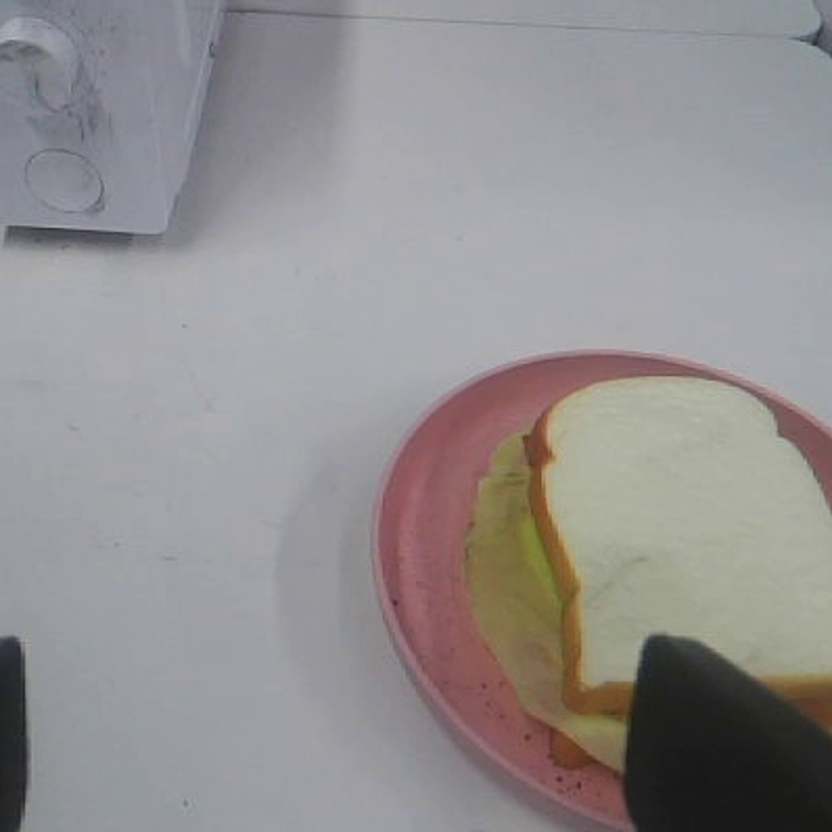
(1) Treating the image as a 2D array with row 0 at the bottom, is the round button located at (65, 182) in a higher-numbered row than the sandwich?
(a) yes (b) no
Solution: a
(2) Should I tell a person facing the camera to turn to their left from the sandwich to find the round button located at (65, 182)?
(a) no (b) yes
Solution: a
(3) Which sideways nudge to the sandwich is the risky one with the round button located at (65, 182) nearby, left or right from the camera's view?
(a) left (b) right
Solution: a
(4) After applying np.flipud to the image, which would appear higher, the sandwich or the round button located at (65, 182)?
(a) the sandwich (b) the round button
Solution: a
